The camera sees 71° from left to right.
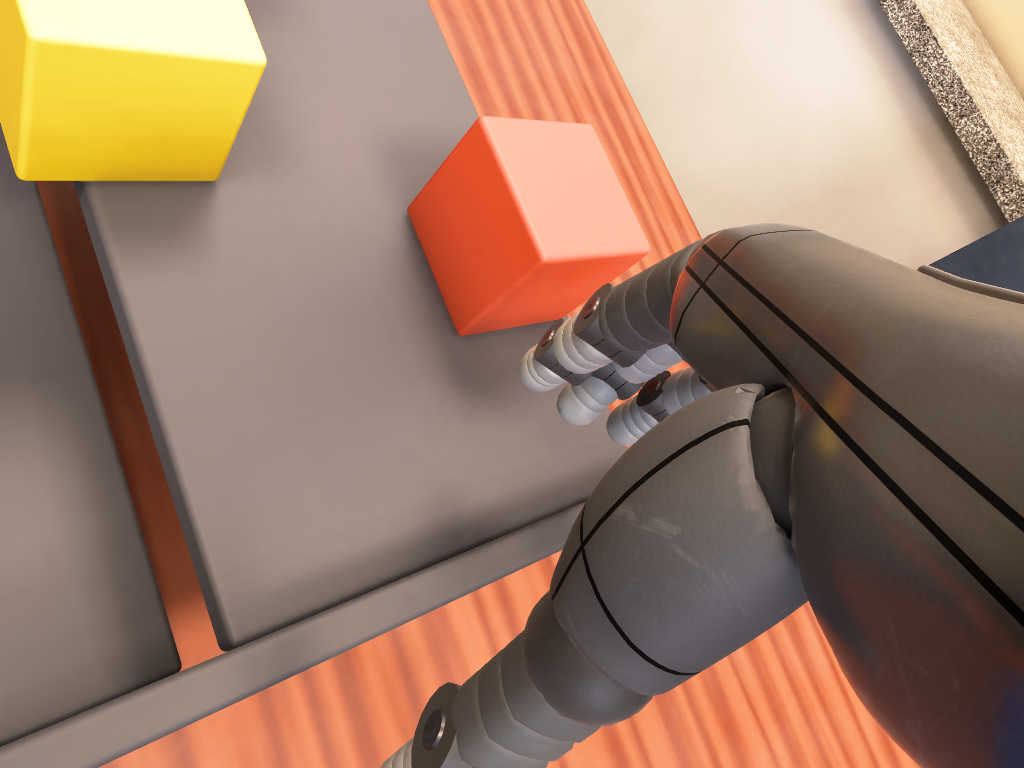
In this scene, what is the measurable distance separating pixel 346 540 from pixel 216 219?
9.9cm

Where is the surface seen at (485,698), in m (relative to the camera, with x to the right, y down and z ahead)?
(-0.004, 0.044, 0.100)

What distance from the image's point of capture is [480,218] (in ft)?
0.720

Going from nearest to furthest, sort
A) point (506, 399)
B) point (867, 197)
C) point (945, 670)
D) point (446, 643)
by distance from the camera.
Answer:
point (945, 670) → point (506, 399) → point (446, 643) → point (867, 197)

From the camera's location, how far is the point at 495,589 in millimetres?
396

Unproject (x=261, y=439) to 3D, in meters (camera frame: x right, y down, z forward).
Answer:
(-0.065, 0.014, 0.189)

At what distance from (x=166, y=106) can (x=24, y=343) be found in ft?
0.294

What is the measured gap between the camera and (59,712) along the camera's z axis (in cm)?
18.4

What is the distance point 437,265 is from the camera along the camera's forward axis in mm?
240

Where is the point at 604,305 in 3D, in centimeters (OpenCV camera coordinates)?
(1.9, -1.6, 14.6)

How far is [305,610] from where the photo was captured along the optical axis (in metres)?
0.178

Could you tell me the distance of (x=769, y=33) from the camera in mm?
1604

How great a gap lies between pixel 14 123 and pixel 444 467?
0.137 m

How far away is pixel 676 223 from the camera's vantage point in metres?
0.644

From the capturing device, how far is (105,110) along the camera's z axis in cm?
16.8

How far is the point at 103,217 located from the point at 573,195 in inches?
5.13

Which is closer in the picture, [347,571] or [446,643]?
[347,571]

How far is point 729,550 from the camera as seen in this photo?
2.92 inches

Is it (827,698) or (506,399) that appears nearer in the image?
(506,399)

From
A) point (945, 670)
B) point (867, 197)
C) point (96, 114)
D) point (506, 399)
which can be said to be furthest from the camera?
point (867, 197)

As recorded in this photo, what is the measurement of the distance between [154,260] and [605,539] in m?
0.160

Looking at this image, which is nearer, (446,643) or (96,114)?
(96,114)

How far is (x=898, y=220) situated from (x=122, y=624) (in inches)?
63.43
